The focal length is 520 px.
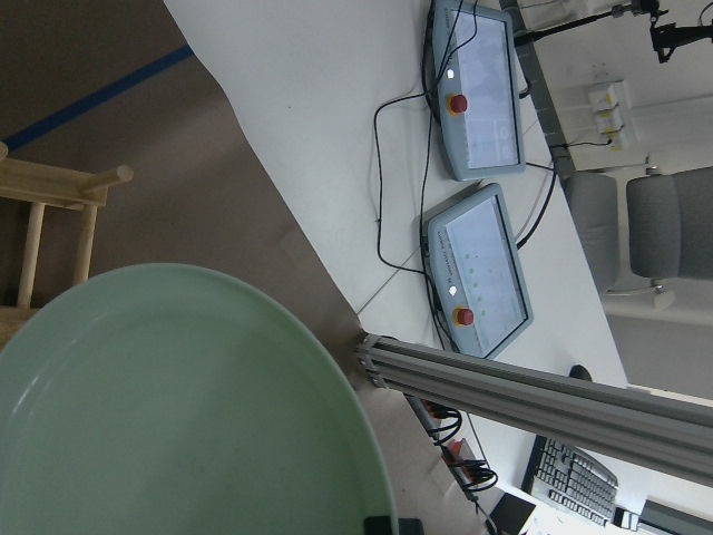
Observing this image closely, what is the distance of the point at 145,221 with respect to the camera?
18.28 inches

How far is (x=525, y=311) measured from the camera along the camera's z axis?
100.8 cm

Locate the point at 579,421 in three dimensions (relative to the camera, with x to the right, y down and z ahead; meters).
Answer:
(0.185, 0.126, 0.430)

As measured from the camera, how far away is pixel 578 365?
121.7cm

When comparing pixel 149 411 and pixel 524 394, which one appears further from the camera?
pixel 524 394

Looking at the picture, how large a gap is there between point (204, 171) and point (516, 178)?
714mm

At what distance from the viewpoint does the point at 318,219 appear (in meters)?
0.717

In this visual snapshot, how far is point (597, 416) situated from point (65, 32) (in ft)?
1.724

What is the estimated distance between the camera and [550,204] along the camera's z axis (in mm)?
1119

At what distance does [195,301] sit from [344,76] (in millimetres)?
597

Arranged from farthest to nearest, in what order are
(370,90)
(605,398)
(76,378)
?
1. (370,90)
2. (605,398)
3. (76,378)

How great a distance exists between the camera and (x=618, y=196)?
2.221 m

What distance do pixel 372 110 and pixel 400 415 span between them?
0.440 meters

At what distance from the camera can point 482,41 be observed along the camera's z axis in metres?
0.899

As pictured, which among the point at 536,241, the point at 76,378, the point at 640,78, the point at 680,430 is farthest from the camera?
the point at 640,78

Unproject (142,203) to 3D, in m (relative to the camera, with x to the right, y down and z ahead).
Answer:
(-0.191, -0.060, 0.461)

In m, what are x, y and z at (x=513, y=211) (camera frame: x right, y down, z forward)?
(0.309, -0.118, 1.028)

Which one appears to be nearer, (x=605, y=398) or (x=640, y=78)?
(x=605, y=398)

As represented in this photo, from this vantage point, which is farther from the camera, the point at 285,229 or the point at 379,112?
the point at 379,112

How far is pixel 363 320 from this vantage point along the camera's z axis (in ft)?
2.551

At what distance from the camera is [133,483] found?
0.673 ft

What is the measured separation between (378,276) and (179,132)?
1.292 feet

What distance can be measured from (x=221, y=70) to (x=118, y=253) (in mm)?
278
